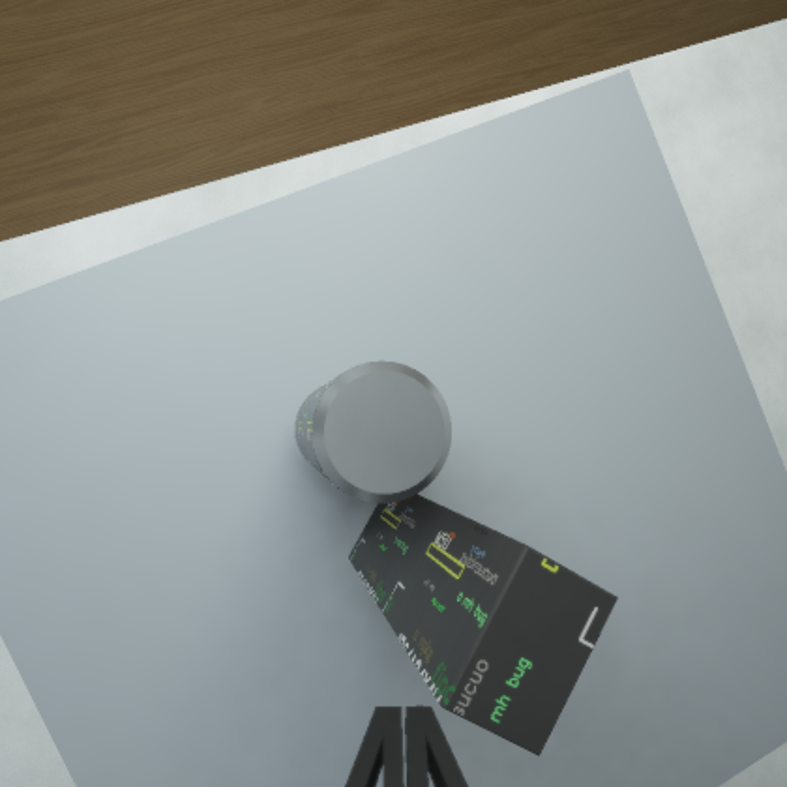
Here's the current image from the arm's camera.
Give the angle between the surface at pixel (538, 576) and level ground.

0°.

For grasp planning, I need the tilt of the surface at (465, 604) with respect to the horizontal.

90°.

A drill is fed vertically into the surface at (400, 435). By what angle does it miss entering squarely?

0°.

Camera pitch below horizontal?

78°.

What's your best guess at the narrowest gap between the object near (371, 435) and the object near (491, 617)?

16 millimeters.

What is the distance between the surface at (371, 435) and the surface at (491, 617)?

80 millimeters.

